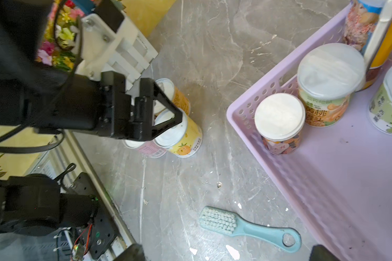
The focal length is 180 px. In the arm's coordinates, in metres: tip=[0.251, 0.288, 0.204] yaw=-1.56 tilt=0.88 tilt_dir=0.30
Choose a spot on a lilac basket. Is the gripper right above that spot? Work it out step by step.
Lilac basket: pixel (375, 185)
Spot straight below the gripper: (265, 235)
Error right in the image: about 0.153 m
Error up in the image: about 0.061 m
Image right, in the arm's axes = (cos(yaw), sin(yaw)) = (cos(-1.56), sin(-1.56)) = (0.011, -1.000)
Image up, in the arm's axes = (-sin(yaw), cos(yaw)) = (1.000, 0.011)
Move = error right * image right + error up * image up = 0.153 * (0.011, -1.000) + 0.061 * (1.000, 0.011) = (0.063, -0.152) m
New position = tip + move = (0.251, 0.288) + (0.063, -0.152) = (0.314, 0.136) m
Distance to move = sqrt(0.063^2 + (-0.152)^2) = 0.165 m
Lined up (within 0.02 m)? 0.165 >= 0.02, so no
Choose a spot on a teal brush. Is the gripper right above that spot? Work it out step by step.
Teal brush: pixel (239, 226)
Spot straight below the gripper: (265, 235)
Error right in the image: about -0.041 m
Error up in the image: about 0.012 m
Image right, in the arm's axes = (cos(yaw), sin(yaw)) = (cos(-1.56), sin(-1.56)) = (0.011, -1.000)
Image up, in the arm's axes = (-sin(yaw), cos(yaw)) = (1.000, 0.011)
Move = error right * image right + error up * image up = -0.041 * (0.011, -1.000) + 0.012 * (1.000, 0.011) = (0.012, 0.041) m
New position = tip + move = (0.251, 0.288) + (0.012, 0.041) = (0.263, 0.329) m
Distance to move = sqrt(0.012^2 + 0.041^2) = 0.043 m
Lined up (within 0.02 m)? 0.043 >= 0.02, so no
